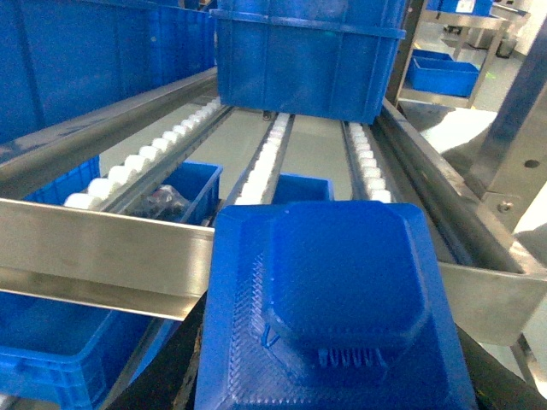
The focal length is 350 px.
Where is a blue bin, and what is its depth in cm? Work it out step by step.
Pixel: (310, 57)
Opposite edges: (218, 61), (393, 61)
Apparent size = 393 - 218 = 175 px
True size ≈ 32.1 cm
Depth = focal length * true size / apparent size = 350 * 32.1 / 175 = 64.2 cm
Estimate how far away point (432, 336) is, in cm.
6.3
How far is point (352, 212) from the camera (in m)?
0.07
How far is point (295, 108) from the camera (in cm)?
67.3
